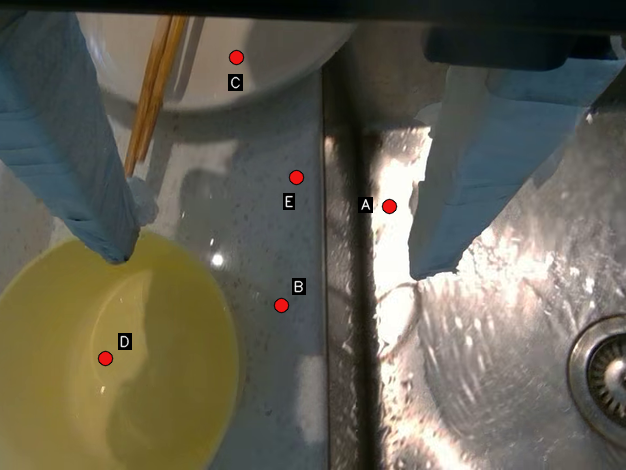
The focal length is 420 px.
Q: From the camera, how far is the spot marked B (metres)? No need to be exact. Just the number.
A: 0.22
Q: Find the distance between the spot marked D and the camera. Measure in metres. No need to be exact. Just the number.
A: 0.23
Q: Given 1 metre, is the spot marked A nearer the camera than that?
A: Yes
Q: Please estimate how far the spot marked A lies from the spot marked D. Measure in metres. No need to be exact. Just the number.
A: 0.30
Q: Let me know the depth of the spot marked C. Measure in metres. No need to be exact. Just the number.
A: 0.25
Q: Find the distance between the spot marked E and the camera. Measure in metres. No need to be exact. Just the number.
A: 0.23
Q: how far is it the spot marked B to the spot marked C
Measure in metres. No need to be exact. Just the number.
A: 0.15
